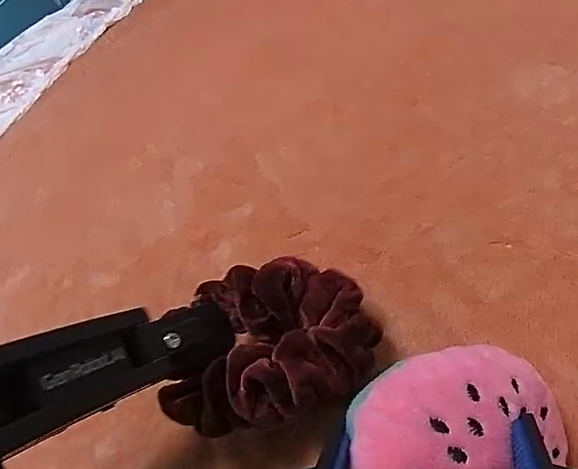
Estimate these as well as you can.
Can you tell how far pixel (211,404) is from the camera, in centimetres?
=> Roughly 17 cm.
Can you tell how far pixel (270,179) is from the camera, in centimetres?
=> Roughly 30 cm.
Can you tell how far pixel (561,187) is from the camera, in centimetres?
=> Roughly 19 cm.
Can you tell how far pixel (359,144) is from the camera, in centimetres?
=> Roughly 29 cm.
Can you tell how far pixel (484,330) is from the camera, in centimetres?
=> Roughly 17 cm.
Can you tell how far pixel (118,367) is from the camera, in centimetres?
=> Roughly 14 cm.
